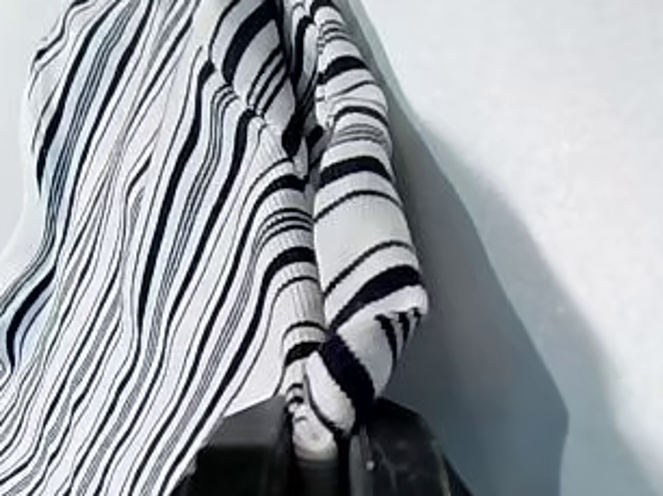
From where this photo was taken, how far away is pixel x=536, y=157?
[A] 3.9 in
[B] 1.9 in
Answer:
[A] 3.9 in
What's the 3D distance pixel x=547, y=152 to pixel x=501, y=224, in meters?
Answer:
0.012 m
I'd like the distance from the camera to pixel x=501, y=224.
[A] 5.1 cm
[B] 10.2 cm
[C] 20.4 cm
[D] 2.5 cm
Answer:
[B] 10.2 cm
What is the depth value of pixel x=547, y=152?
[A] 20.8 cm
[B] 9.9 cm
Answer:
[B] 9.9 cm
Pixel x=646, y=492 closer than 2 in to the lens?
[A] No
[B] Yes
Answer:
[A] No
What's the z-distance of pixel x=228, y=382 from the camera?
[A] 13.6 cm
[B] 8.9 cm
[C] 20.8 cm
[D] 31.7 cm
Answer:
[A] 13.6 cm
